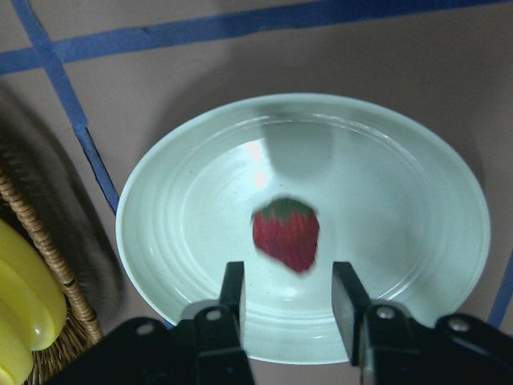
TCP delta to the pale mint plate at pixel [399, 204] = 2.3 inches to the right, 0.9 inches up, 1.7 inches forward.
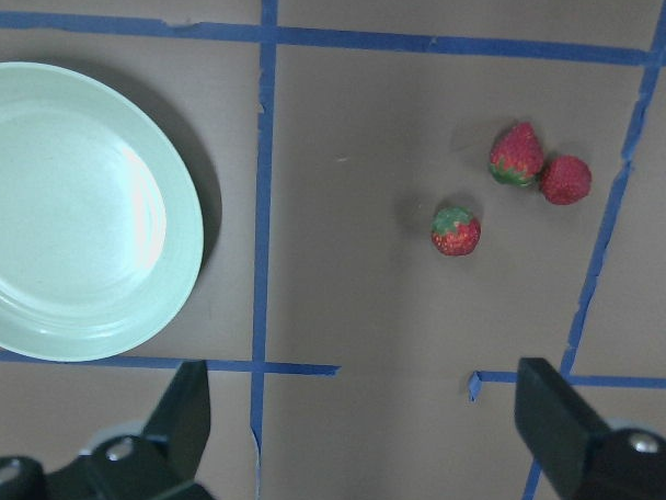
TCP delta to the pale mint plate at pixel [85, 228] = 6.9 inches to the left, 0.5 inches up, 7.3 inches forward.
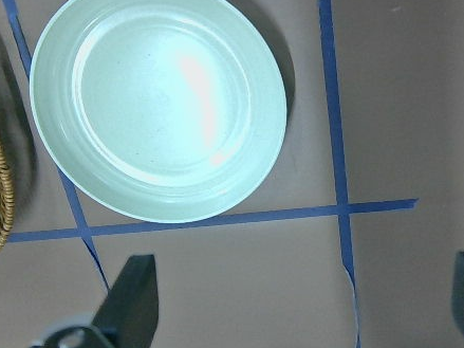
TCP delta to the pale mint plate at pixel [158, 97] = 4.1 inches to the left, 1.1 inches up, 9.4 inches forward.
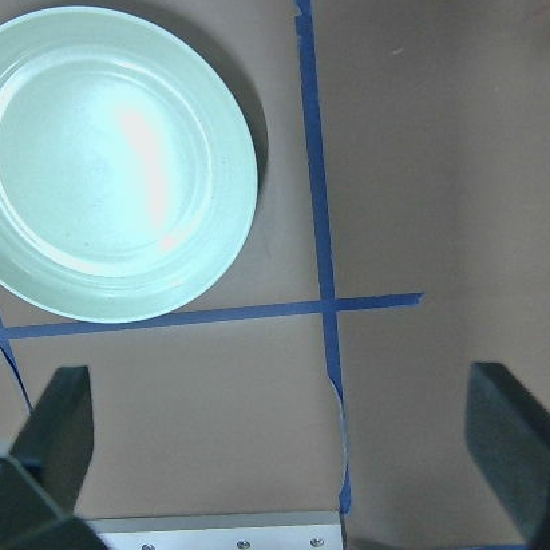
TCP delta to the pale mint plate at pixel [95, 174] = 4.0 inches to the left, 0.9 inches up, 9.4 inches forward.
